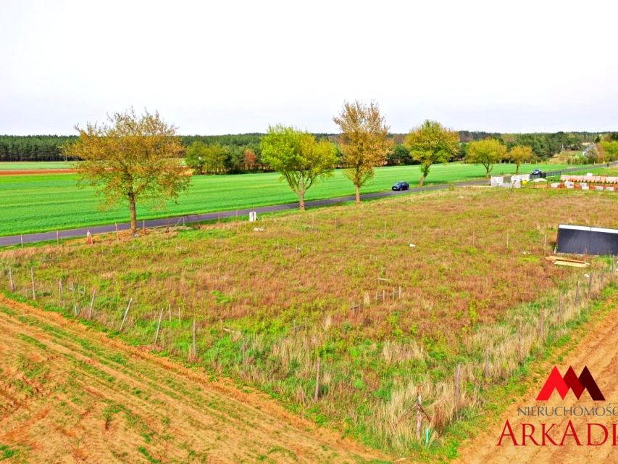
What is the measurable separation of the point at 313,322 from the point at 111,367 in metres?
7.03

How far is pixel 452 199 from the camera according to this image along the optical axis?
58839 millimetres

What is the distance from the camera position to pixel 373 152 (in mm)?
55577

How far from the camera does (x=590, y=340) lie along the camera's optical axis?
15843 mm

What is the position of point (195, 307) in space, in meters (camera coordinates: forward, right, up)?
(19.30, -4.80, -3.17)

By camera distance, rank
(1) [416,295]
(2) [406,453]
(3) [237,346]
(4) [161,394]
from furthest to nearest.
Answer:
(1) [416,295] → (3) [237,346] → (4) [161,394] → (2) [406,453]

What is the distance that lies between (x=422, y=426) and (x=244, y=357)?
5.77m

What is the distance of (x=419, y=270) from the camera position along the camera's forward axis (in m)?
24.5

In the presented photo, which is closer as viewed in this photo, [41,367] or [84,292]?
[41,367]

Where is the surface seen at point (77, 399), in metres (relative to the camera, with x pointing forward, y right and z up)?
(12.43, -6.26, -4.53)

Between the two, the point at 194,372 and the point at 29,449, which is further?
the point at 194,372

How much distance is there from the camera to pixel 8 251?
100.0ft

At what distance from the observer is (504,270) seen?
24.3 meters

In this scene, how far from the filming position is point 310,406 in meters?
12.1

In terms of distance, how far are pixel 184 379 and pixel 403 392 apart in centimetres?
638

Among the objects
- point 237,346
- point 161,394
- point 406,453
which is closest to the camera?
point 406,453

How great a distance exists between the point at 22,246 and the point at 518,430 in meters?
33.6

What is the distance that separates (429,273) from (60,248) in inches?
943

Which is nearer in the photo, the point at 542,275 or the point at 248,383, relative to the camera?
the point at 248,383

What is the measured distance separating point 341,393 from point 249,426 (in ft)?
8.80

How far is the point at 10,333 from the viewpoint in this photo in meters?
16.9

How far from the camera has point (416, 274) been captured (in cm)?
2375

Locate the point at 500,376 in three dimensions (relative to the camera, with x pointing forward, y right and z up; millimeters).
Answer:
(13363, 5633, -4256)
